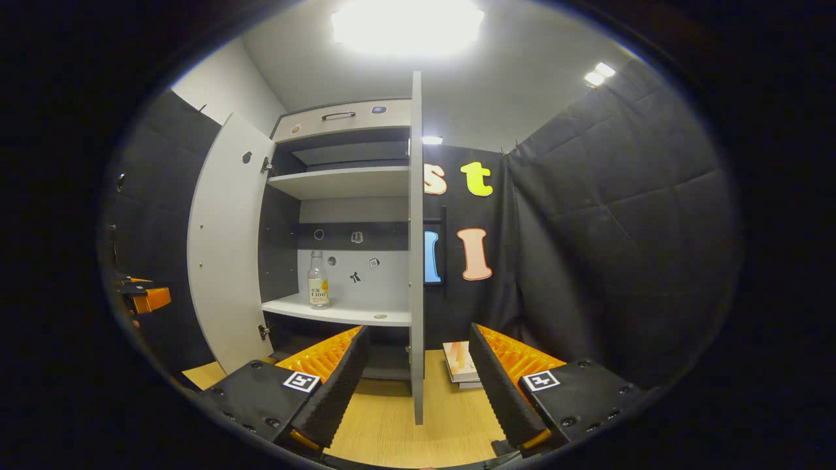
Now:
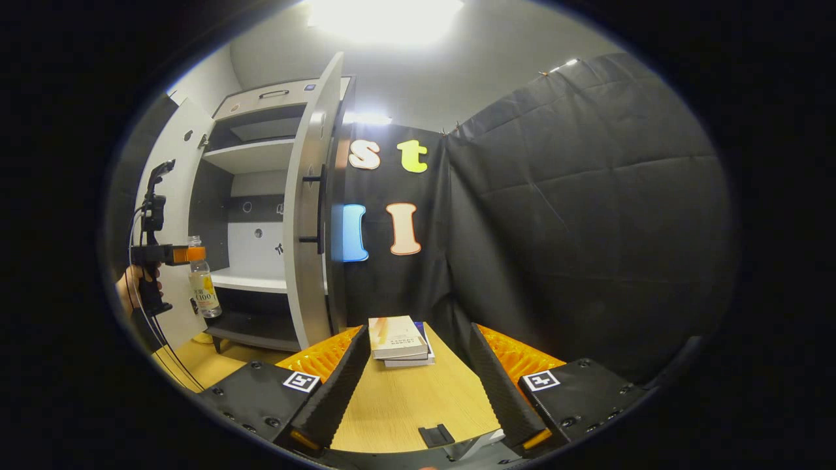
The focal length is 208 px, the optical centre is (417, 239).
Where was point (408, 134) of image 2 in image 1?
[469, 155]
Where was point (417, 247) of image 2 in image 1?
[488, 272]
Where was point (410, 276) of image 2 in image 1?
[480, 300]
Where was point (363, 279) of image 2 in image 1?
[436, 305]
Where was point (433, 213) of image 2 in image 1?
[501, 237]
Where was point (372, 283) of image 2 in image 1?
[445, 309]
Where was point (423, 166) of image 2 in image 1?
[488, 189]
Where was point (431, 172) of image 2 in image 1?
[497, 195]
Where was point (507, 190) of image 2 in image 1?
[576, 213]
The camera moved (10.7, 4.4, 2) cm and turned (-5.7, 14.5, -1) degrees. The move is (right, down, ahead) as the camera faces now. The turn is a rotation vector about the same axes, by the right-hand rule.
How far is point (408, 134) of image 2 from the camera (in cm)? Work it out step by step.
Same point in image 1: (469, 155)
Lens distortion: too large to triangulate
Depth ≈ 125.4 cm
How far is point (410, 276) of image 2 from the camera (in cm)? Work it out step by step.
Same point in image 1: (480, 300)
Lens distortion: too large to triangulate
Depth ≈ 115.2 cm
